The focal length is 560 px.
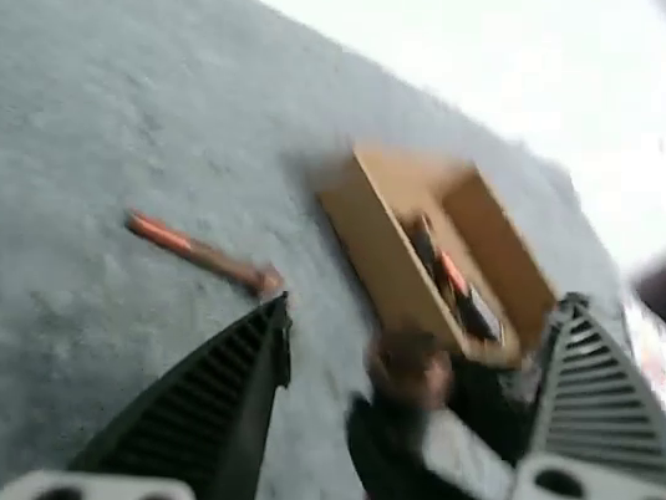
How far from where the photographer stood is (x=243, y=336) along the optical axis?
0.391 ft

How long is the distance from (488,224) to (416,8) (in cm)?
22.2

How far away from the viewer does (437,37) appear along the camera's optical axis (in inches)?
21.53

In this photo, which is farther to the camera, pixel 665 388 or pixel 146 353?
pixel 665 388

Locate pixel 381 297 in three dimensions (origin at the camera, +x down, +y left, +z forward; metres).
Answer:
(0.027, -0.027, 0.318)

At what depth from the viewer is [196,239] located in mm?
256

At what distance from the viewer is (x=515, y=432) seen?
0.466 ft

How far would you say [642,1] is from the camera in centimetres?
57.9

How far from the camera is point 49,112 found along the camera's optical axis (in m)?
0.25

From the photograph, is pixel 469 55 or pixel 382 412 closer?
pixel 382 412

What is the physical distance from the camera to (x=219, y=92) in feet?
1.11

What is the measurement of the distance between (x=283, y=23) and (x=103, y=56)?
0.19 m

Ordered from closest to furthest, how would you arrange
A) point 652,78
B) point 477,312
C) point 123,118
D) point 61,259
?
point 61,259 → point 123,118 → point 477,312 → point 652,78

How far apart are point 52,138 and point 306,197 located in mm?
142

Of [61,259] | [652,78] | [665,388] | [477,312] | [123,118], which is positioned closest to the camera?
[61,259]

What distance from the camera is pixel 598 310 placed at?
51.3 cm

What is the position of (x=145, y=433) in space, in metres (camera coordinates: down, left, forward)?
(0.029, 0.029, 0.089)

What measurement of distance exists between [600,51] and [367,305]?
488 mm

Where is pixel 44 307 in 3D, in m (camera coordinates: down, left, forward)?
(0.020, 0.102, 0.198)

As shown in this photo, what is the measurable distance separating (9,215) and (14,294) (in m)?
0.03

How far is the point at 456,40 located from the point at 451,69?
3.5 cm

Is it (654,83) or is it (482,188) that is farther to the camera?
(654,83)

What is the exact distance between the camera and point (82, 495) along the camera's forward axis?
72mm
